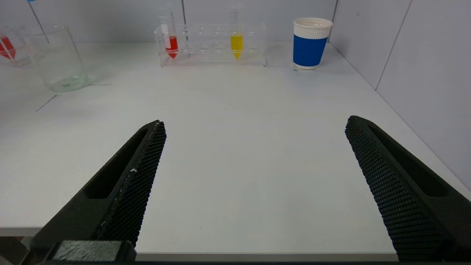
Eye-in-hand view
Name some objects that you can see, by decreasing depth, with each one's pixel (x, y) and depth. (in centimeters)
1. clear test tube rack: [199, 44]; 62.6 cm
2. tube with yellow liquid: [236, 40]; 51.2 cm
3. tube with red liquid: [167, 22]; 49.0 cm
4. blue white paper cup: [311, 35]; 46.6 cm
5. clear glass beaker: [52, 49]; 39.9 cm

